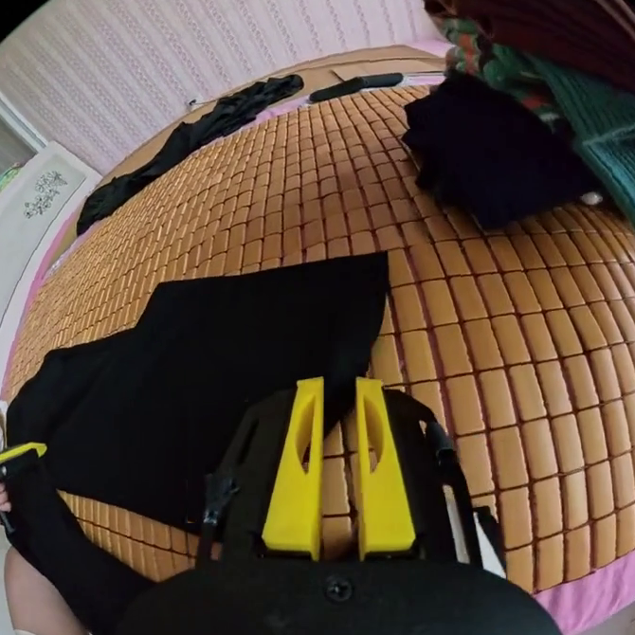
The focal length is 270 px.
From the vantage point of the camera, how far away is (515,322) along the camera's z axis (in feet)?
0.595

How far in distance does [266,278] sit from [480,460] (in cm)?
25.9

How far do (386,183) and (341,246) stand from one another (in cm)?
11.8

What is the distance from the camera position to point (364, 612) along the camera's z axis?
28 millimetres

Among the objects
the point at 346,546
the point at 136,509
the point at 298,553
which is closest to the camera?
the point at 298,553

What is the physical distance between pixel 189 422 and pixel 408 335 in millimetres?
218

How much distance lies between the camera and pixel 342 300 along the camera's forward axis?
241 mm

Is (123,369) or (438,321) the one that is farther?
(123,369)

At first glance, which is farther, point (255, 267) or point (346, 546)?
point (255, 267)

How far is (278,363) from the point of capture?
0.752 ft

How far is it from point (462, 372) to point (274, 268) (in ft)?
0.701

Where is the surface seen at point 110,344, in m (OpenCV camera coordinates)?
(-0.325, 0.024, 0.351)

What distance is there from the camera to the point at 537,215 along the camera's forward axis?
22.7 centimetres

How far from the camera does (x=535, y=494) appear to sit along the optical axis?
11.5 centimetres

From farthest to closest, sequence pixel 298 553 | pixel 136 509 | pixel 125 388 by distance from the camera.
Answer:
pixel 125 388 > pixel 136 509 > pixel 298 553

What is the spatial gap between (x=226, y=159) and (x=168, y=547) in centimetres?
68.3

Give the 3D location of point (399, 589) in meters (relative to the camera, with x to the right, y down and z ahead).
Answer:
(0.015, 0.050, 0.031)

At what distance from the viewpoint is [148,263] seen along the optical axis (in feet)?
1.404

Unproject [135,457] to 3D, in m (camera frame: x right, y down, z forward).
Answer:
(-0.209, 0.142, 0.232)

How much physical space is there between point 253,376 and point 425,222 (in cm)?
22.9

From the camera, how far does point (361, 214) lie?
296 mm

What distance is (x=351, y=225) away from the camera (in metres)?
0.291

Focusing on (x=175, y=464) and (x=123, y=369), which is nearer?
(x=175, y=464)
